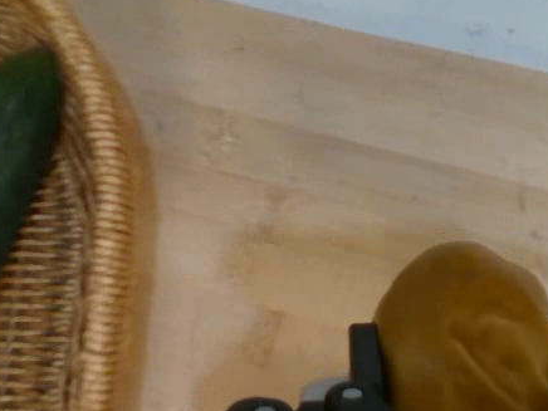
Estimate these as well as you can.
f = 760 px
How far into the scene is the point at x=270, y=145, counting from the camera, in m?
Answer: 0.321 meters
Checking: how far is the point at x=103, y=406 from the point at x=155, y=165, in m?
Answer: 0.123 meters
Are the camera and the point at x=304, y=357 separated by more than 0.7 meters? Yes or no?
Answer: No
The point at x=295, y=97 from the point at x=333, y=205, distance, in m?
Answer: 0.050 meters
I'd like the distance from the camera to the point at x=295, y=97. [m]
Answer: 0.323 meters
Can you measure the point at x=140, y=298 to the point at x=270, y=145, in m?
Answer: 0.084 meters
